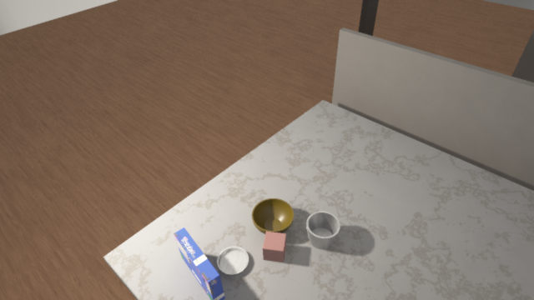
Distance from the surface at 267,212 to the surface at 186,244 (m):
0.209 meters
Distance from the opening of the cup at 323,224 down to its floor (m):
0.045 meters
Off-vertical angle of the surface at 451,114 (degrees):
0°
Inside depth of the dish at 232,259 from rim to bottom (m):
0.008 meters
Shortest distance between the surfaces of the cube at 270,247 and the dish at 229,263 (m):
0.029 meters
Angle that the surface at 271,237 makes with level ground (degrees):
0°
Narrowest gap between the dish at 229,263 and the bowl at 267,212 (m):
0.049 meters
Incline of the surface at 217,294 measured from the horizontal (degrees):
90°
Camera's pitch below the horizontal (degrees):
41°
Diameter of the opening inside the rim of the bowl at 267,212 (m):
0.085 meters
